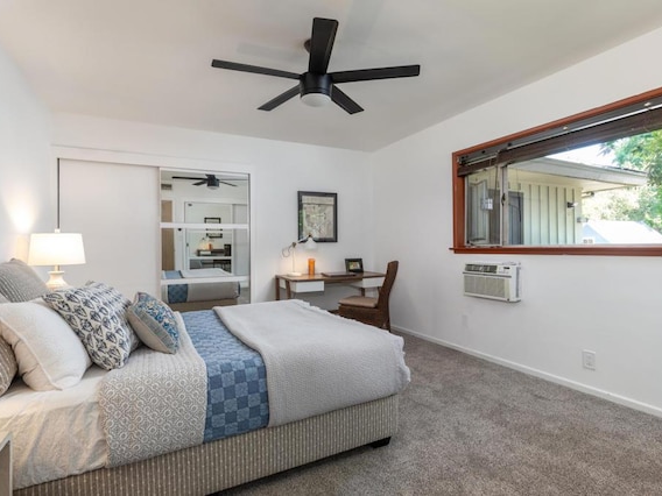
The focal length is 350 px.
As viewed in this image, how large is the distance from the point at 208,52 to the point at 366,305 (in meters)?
2.72

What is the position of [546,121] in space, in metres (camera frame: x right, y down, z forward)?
(1.73, -1.02, 2.90)

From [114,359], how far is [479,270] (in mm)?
3024

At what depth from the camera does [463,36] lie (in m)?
2.29

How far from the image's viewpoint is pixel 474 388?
8.95 ft

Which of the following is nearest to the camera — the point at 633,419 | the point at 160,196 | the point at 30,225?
the point at 633,419

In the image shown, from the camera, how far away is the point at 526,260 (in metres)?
3.08

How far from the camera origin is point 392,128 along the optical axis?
4.03 m

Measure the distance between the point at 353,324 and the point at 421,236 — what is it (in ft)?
7.38

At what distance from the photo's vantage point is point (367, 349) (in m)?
1.83

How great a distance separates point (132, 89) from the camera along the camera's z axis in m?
2.88

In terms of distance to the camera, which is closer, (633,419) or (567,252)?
(633,419)

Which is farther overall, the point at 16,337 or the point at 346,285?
the point at 346,285

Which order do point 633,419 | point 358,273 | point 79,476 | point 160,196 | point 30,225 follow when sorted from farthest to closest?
point 358,273, point 160,196, point 30,225, point 633,419, point 79,476

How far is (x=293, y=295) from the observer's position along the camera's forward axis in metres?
4.32

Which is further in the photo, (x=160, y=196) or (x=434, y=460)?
(x=160, y=196)

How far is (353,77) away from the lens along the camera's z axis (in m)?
2.15

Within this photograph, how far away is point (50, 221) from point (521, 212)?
14.6ft

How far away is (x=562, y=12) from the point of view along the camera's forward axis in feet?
6.83

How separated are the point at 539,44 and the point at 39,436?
11.1 feet

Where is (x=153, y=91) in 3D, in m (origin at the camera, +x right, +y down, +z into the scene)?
(-1.53, -1.35, 2.94)

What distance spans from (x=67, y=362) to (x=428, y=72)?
2913mm

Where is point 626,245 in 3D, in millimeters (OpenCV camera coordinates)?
(2030, -19, 2500)
